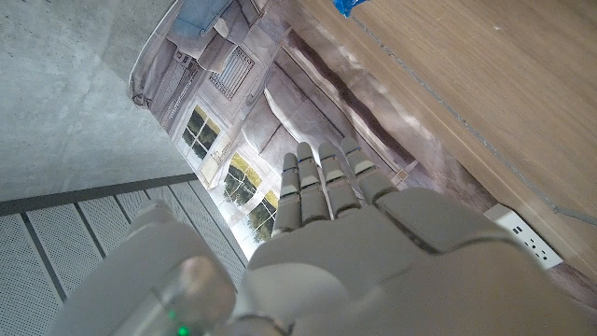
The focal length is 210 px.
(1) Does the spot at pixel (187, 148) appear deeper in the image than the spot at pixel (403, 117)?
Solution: Yes
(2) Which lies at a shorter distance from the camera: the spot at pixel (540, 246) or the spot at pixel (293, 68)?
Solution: The spot at pixel (540, 246)
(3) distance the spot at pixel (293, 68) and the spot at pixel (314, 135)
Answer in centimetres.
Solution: 22.8 cm
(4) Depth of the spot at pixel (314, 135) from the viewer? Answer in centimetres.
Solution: 70.0 cm
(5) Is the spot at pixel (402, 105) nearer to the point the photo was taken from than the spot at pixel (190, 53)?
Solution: Yes
